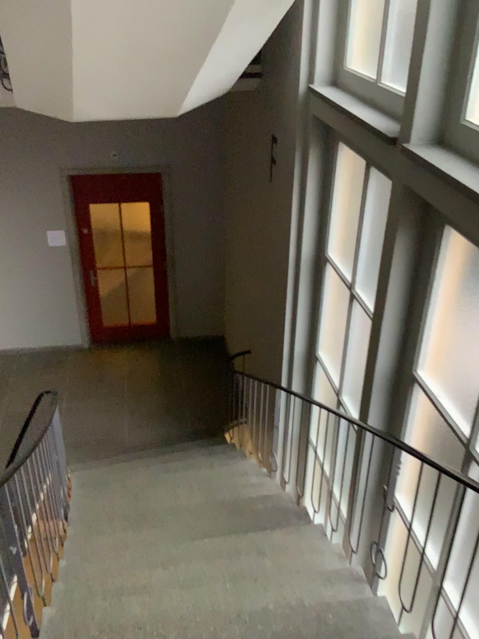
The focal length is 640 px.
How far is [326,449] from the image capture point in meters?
4.24

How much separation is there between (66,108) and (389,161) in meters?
2.36

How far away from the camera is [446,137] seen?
2.89 metres

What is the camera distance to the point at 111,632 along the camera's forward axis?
2.78m

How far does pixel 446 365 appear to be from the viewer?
3257 mm

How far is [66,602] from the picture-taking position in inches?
122

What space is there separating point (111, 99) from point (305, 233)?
65.2 inches

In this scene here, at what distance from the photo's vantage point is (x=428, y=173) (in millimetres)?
2755

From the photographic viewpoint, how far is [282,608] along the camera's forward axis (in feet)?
9.85

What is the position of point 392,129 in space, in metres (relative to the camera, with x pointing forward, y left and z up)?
(3.22, -0.76, 0.94)

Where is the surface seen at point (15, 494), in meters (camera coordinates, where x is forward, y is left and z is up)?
(2.88, 1.01, -0.79)

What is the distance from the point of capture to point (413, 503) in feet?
10.3

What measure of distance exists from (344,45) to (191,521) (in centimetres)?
331

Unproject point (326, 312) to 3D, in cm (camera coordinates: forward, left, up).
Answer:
(468, -63, 6)

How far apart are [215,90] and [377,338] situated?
2.11 m

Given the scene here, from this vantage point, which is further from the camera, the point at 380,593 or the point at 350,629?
the point at 380,593

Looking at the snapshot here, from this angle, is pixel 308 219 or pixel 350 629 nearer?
pixel 350 629

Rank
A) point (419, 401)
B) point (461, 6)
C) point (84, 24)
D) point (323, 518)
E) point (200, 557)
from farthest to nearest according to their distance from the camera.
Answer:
point (323, 518), point (200, 557), point (419, 401), point (84, 24), point (461, 6)

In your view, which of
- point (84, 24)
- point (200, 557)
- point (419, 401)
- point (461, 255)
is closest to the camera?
point (461, 255)

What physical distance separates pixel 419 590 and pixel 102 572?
173 cm

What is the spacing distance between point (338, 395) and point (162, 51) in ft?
8.29

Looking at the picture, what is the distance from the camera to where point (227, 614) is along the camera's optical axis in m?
2.94

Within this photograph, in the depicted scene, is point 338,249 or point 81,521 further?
point 338,249
